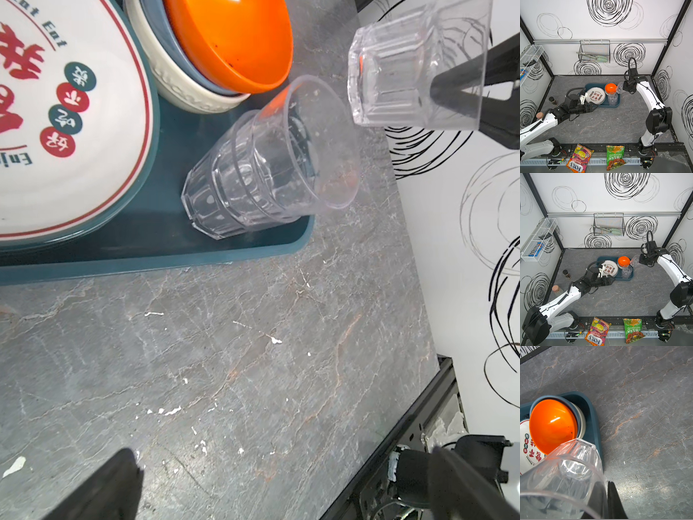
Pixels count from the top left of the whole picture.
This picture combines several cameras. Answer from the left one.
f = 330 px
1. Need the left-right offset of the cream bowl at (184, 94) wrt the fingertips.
Left by 7.5 cm.
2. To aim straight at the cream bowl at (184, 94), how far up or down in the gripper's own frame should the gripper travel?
Up by 9.0 cm.
